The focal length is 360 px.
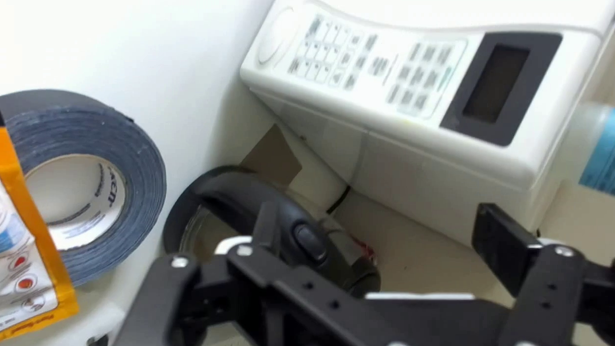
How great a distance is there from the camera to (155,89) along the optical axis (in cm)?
34.6

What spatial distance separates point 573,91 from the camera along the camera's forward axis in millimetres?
239

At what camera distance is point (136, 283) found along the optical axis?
0.414 m

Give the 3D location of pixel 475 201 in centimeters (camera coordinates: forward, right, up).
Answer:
(33.5, 15.6, -2.7)

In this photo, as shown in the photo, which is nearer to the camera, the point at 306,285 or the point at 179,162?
the point at 306,285

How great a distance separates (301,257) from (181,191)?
19.6cm

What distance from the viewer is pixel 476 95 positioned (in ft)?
0.856

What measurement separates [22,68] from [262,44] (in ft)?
0.673

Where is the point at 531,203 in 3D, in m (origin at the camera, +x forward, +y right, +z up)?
(0.276, 0.171, -0.023)

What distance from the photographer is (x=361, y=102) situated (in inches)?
11.98

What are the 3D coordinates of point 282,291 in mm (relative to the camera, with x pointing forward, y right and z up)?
(89, -6, -29)

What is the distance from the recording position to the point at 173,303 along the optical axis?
0.295ft

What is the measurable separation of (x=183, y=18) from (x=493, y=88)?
27.5cm

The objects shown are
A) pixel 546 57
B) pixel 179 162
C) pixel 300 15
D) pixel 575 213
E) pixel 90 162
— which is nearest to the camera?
pixel 546 57

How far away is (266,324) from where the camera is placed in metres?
0.099

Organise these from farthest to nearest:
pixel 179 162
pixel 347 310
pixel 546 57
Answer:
pixel 179 162, pixel 546 57, pixel 347 310

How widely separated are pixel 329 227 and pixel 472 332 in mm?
226

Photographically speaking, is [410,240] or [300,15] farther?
[410,240]

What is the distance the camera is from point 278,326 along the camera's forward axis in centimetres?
9.7

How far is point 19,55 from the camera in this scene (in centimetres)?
26.1

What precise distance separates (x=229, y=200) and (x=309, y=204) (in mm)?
69

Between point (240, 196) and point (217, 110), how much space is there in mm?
147

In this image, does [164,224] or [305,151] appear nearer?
[164,224]
